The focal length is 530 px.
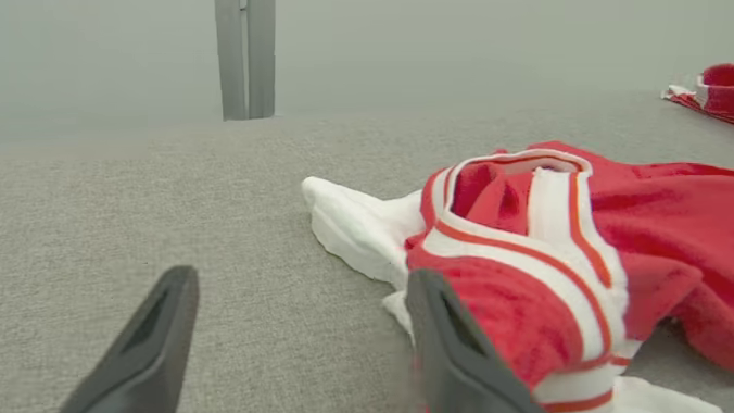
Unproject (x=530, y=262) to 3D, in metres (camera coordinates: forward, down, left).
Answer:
(0.161, 0.017, -0.047)

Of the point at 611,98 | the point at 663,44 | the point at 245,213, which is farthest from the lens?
the point at 663,44

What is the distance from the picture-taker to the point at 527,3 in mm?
851

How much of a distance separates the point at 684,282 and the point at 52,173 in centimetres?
34.7

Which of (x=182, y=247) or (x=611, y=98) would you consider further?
(x=611, y=98)

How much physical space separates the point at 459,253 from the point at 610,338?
47 mm

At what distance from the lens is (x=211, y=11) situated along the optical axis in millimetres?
674

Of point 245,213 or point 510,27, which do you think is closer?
point 245,213

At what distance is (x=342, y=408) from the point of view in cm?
19.6

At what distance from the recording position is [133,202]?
0.298 m

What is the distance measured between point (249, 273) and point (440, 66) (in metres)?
0.660

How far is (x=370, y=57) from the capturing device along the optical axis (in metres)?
0.793

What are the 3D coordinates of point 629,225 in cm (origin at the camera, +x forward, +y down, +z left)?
(22.8, 0.8, -10.3)

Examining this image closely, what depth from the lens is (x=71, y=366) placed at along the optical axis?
0.635ft

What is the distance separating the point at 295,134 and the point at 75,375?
260 mm

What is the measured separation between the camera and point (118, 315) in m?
0.218

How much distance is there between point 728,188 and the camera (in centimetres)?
25.2

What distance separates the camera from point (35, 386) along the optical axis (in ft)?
0.603

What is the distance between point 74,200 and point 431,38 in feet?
2.064

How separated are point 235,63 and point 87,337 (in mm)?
572

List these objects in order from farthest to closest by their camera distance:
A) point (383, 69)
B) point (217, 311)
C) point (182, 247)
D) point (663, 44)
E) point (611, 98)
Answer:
point (663, 44)
point (383, 69)
point (611, 98)
point (182, 247)
point (217, 311)

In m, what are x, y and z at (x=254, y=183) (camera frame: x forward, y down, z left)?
(0.329, -0.015, 0.070)

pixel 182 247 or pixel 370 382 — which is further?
pixel 182 247
